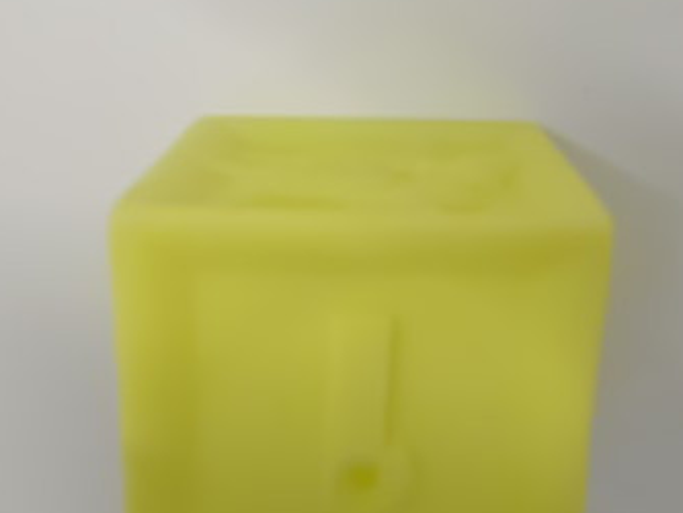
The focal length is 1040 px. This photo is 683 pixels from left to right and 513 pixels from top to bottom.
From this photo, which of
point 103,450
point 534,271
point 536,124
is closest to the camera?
point 534,271

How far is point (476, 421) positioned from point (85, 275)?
78 mm

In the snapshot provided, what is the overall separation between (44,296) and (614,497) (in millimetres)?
98

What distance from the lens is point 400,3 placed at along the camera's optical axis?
151 mm

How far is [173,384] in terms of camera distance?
11.3 cm

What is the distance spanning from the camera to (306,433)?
0.114 m

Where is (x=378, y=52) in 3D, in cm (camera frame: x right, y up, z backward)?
(0.5, 3.0, -15.3)

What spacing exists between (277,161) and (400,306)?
3.1cm

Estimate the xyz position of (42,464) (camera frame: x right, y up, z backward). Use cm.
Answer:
(-4.9, -3.4, -17.5)

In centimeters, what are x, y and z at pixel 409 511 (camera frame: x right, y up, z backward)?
(0.8, -2.8, -11.6)

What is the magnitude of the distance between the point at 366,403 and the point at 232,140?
0.151 feet

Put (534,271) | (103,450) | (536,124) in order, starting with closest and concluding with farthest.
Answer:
(534,271)
(536,124)
(103,450)

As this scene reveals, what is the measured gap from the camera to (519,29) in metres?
0.151

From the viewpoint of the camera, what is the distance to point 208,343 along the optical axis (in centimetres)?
11.1

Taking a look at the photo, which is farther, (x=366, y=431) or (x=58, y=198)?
(x=58, y=198)

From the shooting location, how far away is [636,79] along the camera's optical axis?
152mm

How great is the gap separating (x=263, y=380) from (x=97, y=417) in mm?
68

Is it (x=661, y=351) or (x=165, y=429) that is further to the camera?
(x=661, y=351)

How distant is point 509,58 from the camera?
0.152 metres

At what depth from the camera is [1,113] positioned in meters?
0.158

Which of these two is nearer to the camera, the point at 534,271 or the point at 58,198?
the point at 534,271

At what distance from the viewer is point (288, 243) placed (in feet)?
0.353

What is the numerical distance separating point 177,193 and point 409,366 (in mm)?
32
